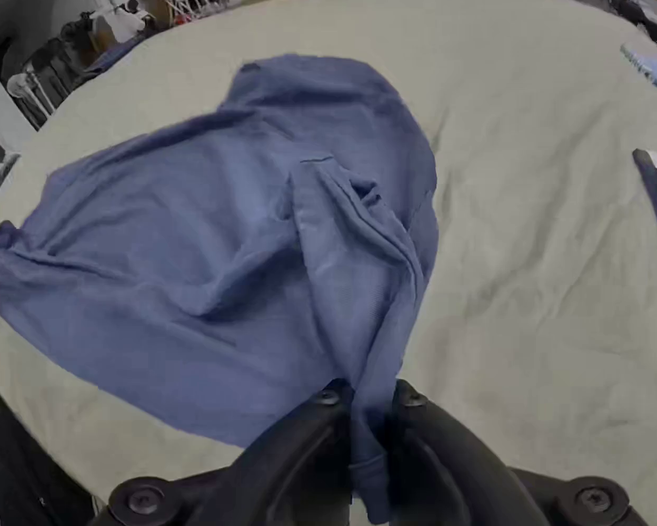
Between the spot at pixel (502, 25) and the shirt at (217, 239), the greater distance from the camera belongs to the spot at pixel (502, 25).
The spot at pixel (514, 134) lies at roughly 238 mm from the camera.
Measured from the camera, the spot at pixel (582, 386) is 145 mm away.
Measured in 3D, the distance from the spot at pixel (262, 201) to the shirt at (217, 239) is 44 mm.
distance from the spot at pixel (514, 134) to the spot at pixel (502, 25) is roughly 344 mm
